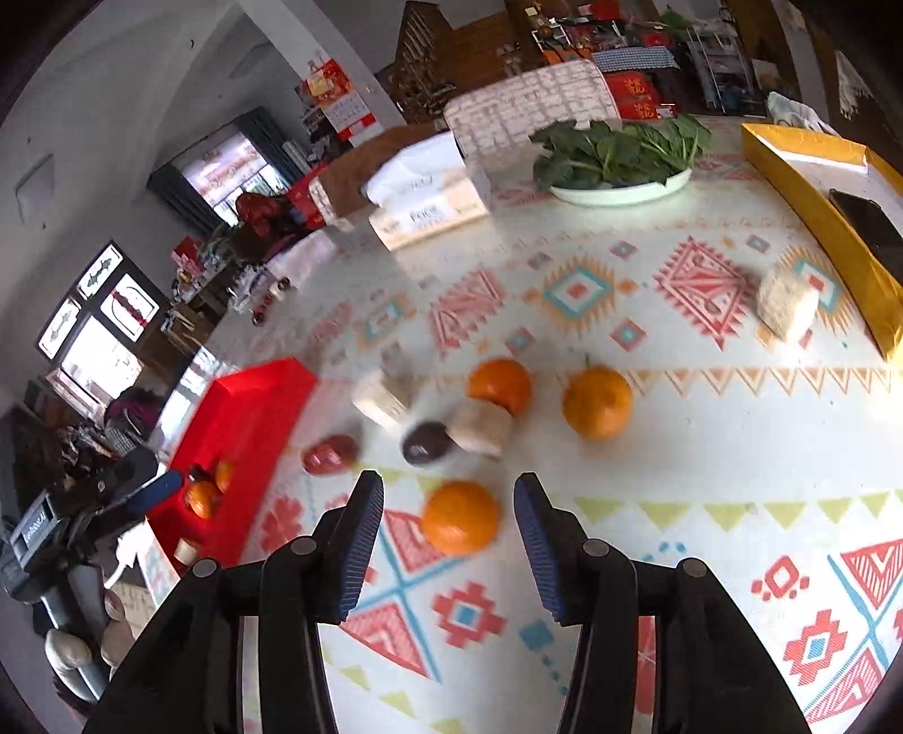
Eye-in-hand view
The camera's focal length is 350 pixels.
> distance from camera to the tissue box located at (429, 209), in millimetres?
about 361 mm
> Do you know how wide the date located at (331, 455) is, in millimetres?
about 25 mm
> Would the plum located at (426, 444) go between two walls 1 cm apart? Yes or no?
no
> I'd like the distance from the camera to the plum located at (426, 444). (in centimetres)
about 18.1 cm
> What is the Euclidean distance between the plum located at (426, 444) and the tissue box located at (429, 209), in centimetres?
about 29.7 cm
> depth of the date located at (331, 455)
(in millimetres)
about 215 mm
